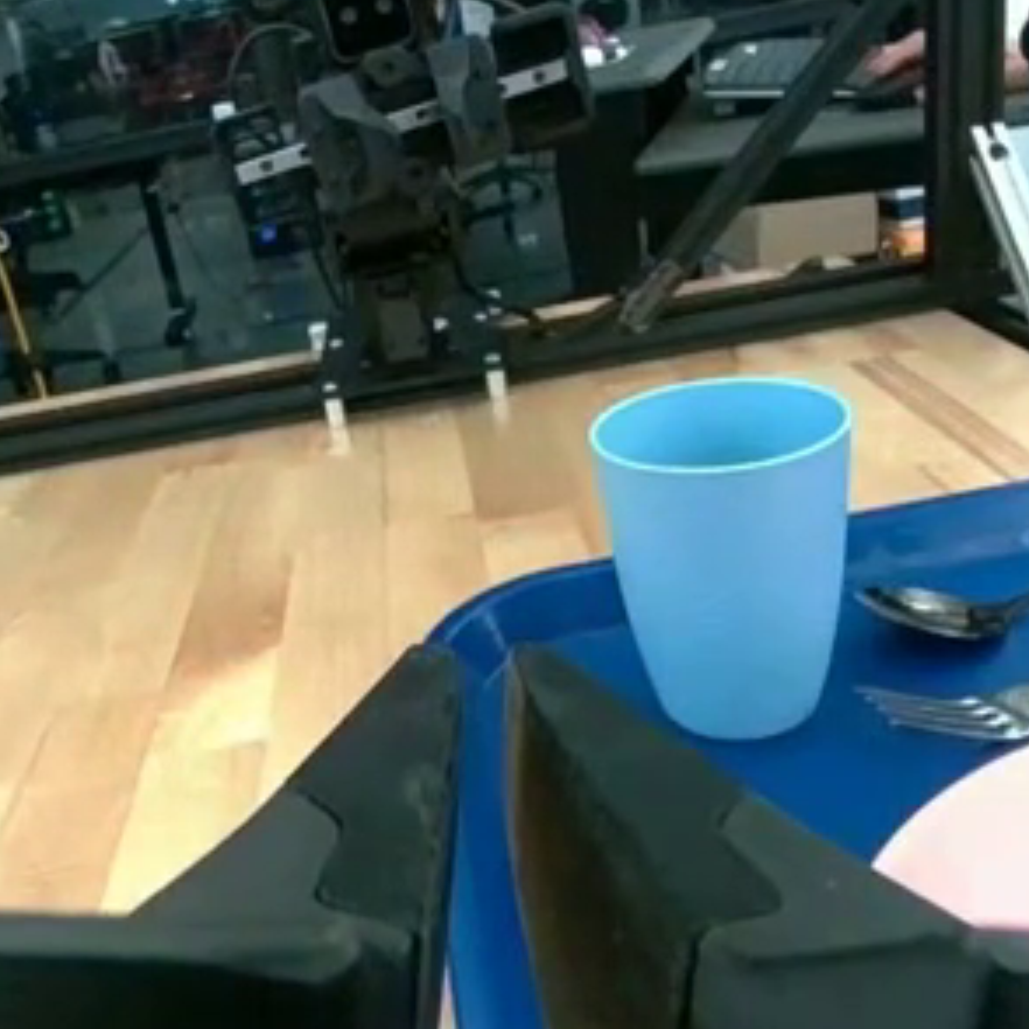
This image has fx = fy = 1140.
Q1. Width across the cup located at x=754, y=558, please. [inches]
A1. ~2.7 inches

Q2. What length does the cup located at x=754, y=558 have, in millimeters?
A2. ~116 millimeters

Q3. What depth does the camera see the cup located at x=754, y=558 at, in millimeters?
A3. ~331 millimeters

